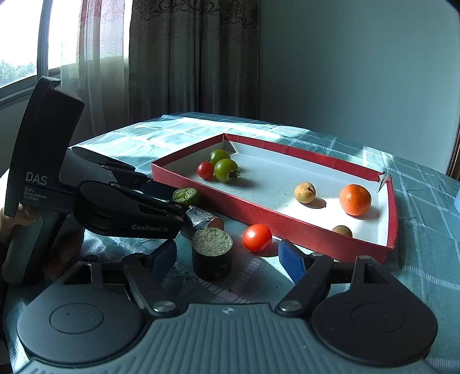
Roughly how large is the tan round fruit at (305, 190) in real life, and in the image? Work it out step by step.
Real size ~ 2.7 cm
Opposite edges: (305, 182), (305, 203)
Apparent size = 203 - 182 = 21 px
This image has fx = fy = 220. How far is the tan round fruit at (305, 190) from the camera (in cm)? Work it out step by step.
Depth = focal length * real size / apparent size = 220 * 2.7 / 21 = 28.3 cm
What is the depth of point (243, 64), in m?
1.196
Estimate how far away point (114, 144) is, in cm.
47.7
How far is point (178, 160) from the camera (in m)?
0.338
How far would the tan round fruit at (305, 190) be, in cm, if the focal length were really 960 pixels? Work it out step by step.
Depth = focal length * real size / apparent size = 960 * 2.7 / 21 = 123.4 cm
